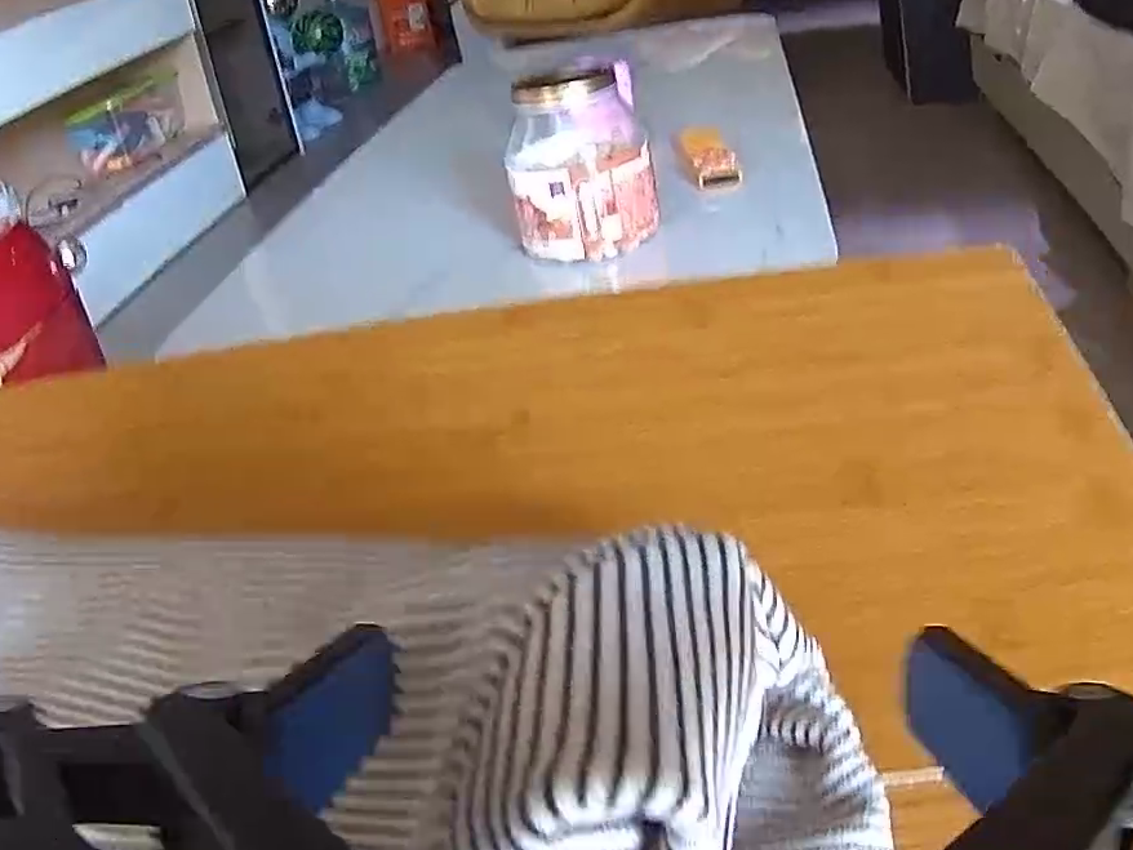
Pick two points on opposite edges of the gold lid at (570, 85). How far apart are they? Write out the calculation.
Actual size ≈ 8.2 cm
Edges: (513, 97), (616, 77)
Size in the image = √((616 - 513)² + (97 - 77)²) = 105 px
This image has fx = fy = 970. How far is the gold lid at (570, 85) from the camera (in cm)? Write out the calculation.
Distance from the camera = focal length × actual size / size in the image = 970 × 8.2 / 105 = 75.8 cm
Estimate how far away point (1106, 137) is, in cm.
125.0
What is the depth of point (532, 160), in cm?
74.5
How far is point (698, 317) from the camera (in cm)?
39.7
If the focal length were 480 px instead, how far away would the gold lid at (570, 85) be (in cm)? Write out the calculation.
Distance from the camera = focal length × actual size / size in the image = 480 × 8.2 / 105 = 37.5 cm
